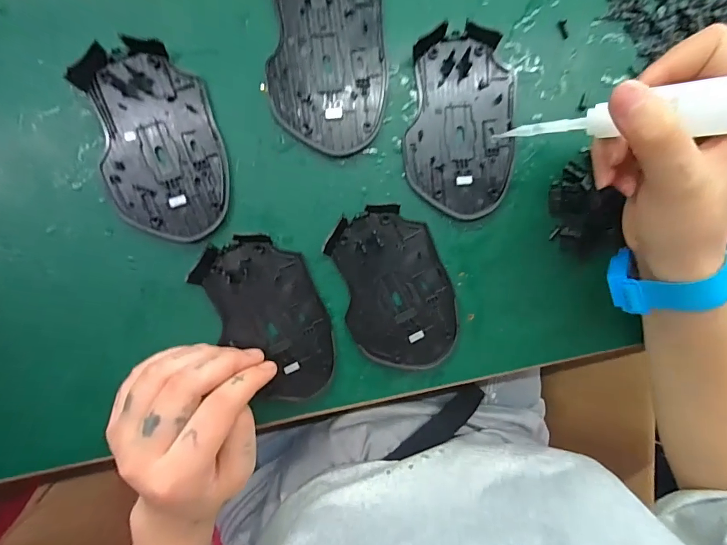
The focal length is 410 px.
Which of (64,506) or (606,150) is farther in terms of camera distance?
(64,506)

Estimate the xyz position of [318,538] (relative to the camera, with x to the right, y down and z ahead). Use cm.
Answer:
(-2.8, 17.0, 26.0)

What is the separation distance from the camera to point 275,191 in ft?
0.896

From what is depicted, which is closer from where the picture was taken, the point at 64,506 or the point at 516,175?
the point at 516,175

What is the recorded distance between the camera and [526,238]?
282mm

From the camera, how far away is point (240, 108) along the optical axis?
0.266 meters

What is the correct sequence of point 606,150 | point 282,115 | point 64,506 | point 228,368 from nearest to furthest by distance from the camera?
point 606,150
point 228,368
point 282,115
point 64,506

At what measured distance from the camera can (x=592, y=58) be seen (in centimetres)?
27.0

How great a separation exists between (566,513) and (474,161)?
23.1 centimetres

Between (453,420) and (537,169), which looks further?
(453,420)

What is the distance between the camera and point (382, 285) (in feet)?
0.915

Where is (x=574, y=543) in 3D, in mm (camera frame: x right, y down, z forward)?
(118, 151, 216)

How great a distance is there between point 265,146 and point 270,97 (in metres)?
0.030

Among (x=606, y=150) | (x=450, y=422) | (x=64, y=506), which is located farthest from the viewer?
(x=64, y=506)

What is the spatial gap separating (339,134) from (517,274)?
156 mm

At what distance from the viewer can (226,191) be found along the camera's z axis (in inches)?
10.68

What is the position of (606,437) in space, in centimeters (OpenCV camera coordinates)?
(28.7, 19.5, 45.8)

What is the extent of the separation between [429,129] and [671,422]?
0.276 m

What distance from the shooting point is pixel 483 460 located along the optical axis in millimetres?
311

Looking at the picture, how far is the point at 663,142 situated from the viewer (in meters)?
0.170

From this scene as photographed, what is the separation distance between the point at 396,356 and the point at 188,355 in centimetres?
13.0

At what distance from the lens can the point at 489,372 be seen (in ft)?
0.966

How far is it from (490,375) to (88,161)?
11.86 inches
